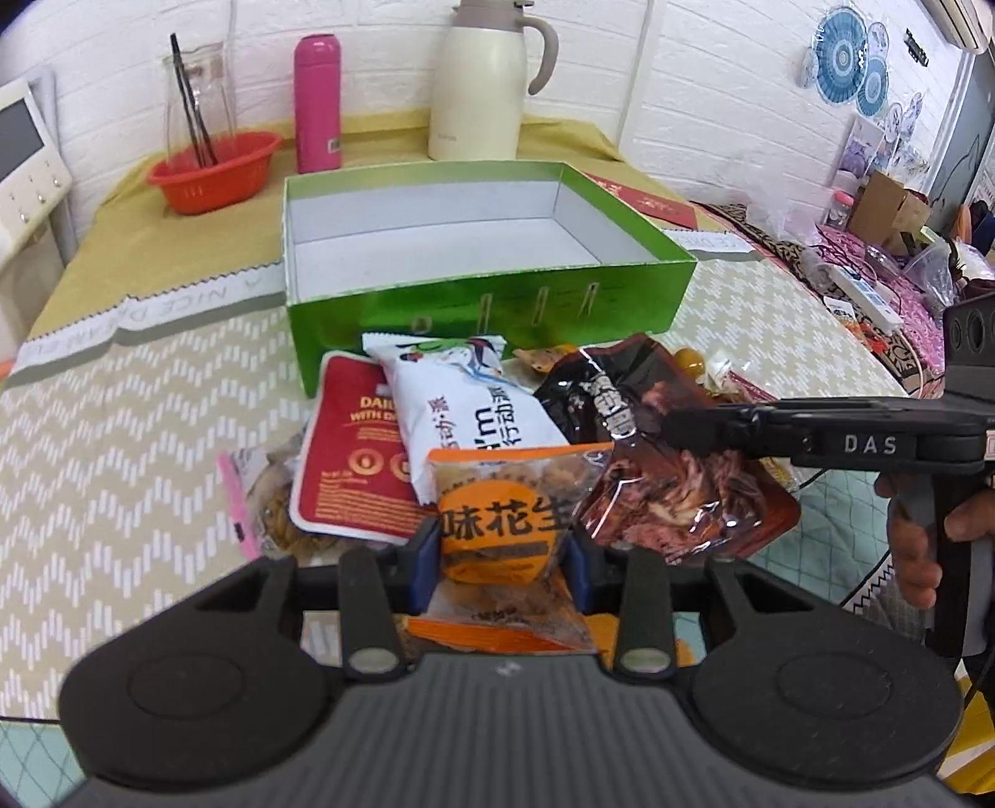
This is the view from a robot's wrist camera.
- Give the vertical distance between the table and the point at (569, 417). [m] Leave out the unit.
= 0.046
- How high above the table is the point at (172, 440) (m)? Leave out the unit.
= 0.000
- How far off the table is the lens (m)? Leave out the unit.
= 0.201
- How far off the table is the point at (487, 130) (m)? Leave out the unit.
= 0.053
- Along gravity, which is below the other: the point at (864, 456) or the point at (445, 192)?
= point at (445, 192)
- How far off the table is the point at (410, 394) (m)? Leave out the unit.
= 0.051
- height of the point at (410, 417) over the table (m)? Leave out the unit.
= 0.049
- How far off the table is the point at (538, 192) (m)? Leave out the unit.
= 0.034
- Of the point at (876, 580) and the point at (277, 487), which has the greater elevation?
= point at (277, 487)
